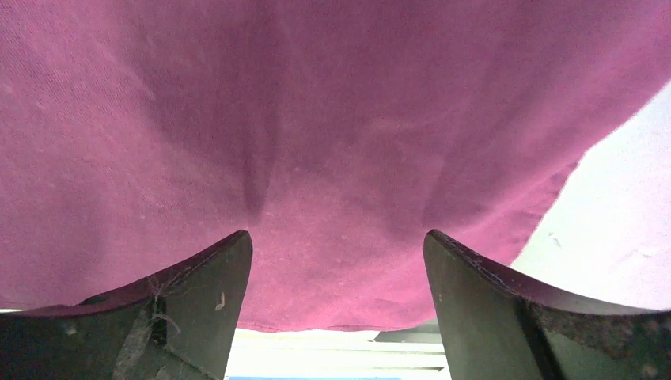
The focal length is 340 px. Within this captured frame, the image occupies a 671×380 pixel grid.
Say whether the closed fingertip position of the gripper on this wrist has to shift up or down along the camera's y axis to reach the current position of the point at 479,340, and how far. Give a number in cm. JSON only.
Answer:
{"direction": "down", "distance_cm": 2.1}

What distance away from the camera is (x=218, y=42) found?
4.28 inches

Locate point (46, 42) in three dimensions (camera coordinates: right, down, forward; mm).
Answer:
(-88, -45, 103)

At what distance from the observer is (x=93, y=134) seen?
12.4 cm

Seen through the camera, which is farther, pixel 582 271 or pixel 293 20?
pixel 582 271

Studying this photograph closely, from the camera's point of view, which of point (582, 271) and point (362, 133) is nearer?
point (362, 133)

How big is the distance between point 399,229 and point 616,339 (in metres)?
0.128

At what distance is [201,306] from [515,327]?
80 mm

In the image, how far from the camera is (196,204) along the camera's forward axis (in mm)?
150

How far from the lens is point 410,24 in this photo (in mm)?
112

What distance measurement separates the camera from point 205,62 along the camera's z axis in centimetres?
11.2

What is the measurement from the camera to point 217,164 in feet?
0.453

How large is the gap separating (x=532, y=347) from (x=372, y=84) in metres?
0.094

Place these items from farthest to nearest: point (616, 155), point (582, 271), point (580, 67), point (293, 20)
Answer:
point (582, 271)
point (616, 155)
point (580, 67)
point (293, 20)

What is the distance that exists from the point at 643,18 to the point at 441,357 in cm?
28.0

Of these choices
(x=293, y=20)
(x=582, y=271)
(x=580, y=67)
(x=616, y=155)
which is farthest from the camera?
(x=582, y=271)

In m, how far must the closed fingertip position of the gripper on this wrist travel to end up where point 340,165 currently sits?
0.029

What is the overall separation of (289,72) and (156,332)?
0.087 metres

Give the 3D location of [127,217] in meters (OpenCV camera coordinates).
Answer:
(-0.093, 0.012, 0.150)

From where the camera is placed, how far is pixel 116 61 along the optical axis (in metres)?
0.109

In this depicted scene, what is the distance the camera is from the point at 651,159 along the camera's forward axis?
0.174 meters

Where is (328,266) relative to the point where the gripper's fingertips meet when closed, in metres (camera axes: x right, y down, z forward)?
(-0.004, 0.022, 0.036)

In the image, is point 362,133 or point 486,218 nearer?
point 362,133

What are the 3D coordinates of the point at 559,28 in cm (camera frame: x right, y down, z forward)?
(7.8, -5.7, 12.0)

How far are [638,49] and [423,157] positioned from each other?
0.089m

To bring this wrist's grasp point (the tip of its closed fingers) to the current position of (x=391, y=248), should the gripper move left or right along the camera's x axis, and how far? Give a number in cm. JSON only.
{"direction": "right", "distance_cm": 2.9}

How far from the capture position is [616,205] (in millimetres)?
189
